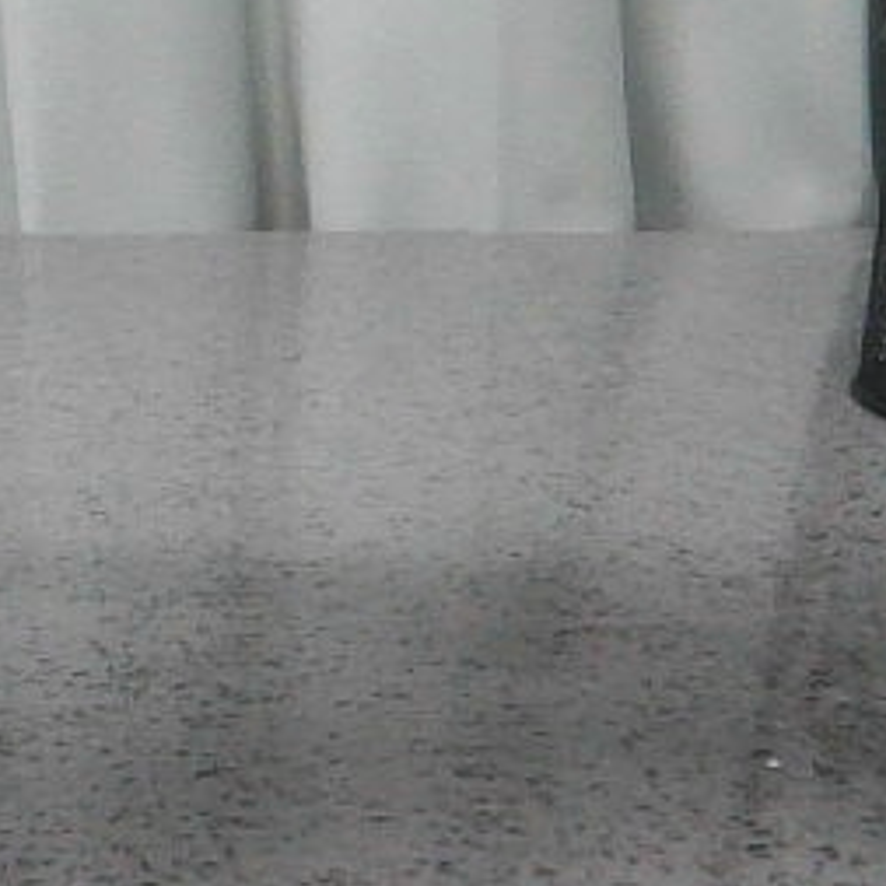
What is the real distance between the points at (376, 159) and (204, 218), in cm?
7.0
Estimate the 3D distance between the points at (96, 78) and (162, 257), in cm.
7.2
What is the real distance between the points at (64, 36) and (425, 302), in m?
0.171
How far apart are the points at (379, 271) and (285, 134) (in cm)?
8.0
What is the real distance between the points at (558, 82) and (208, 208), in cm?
14.1
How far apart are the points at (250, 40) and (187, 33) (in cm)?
5.7
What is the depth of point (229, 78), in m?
0.666
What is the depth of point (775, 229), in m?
0.711
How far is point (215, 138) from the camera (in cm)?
66.7
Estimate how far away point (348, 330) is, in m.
0.696
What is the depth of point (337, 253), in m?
0.684
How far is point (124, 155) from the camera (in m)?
0.664
